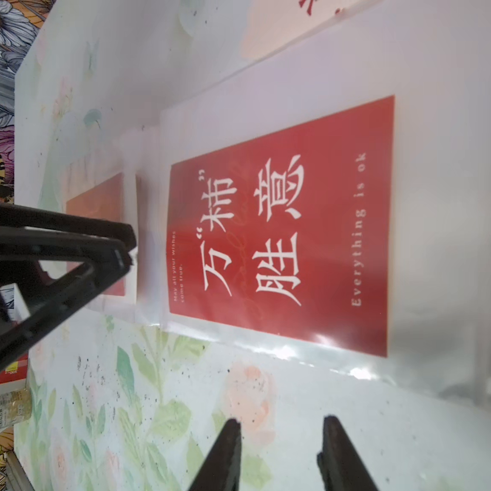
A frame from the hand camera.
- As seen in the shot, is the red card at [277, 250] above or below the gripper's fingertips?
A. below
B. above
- B.
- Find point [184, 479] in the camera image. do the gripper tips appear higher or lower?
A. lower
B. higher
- B.
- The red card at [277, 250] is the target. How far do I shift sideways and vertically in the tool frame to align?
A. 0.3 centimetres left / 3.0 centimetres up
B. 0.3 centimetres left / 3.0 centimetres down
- A.
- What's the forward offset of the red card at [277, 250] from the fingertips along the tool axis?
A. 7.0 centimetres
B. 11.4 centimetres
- A.
